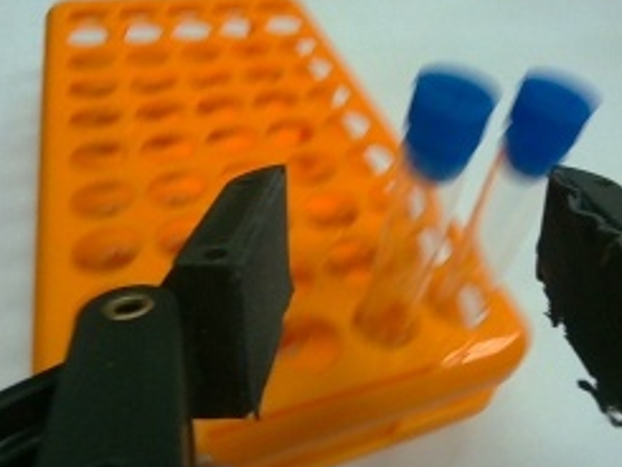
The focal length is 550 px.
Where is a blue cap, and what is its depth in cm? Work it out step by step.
Location: (453, 100)
Edges: (428, 175), (463, 69)
Apparent size = √((463 − 428)² + (175 − 69)²) = 112 px
Real size ≈ 2.2 cm
Depth = focal length × real size / apparent size = 550 × 2.2 / 112 = 10.8 cm
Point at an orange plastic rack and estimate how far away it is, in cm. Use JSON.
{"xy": [201, 90], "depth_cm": 22.3}
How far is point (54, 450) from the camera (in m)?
0.05
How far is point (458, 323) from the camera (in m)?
0.15
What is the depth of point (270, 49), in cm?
25.5
